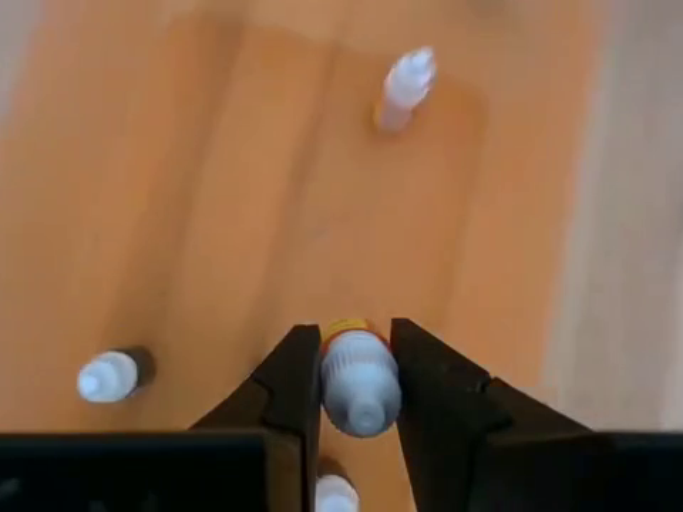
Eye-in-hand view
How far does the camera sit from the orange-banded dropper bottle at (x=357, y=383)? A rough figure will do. approximately 8 centimetres
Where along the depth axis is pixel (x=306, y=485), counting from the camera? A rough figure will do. approximately 6 centimetres
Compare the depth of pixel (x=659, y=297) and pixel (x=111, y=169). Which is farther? pixel (x=659, y=297)
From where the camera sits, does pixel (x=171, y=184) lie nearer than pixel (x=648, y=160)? yes
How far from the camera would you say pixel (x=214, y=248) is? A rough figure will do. approximately 20 centimetres
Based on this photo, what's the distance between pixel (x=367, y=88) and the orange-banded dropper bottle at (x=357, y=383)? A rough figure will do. approximately 18 centimetres
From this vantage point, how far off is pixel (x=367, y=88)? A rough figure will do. approximately 22 centimetres
